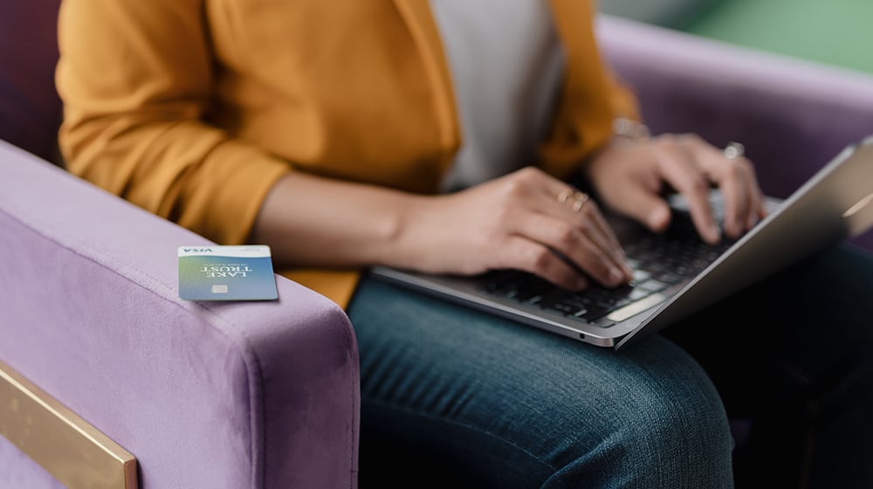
the laptop keyboard at column 624, row 299 depth: 4.6 feet
the teal credit card at column 226, row 273 depth estimate: 3.9 feet
camera depth of the spot at pixel column 209, row 314: 3.7 feet
the spot at pixel column 136, row 231 camera depth: 4.1 feet
measured depth of the spot at pixel column 789, row 95: 6.2 feet
distance camera to the spot at pixel column 196, row 369: 3.7 feet
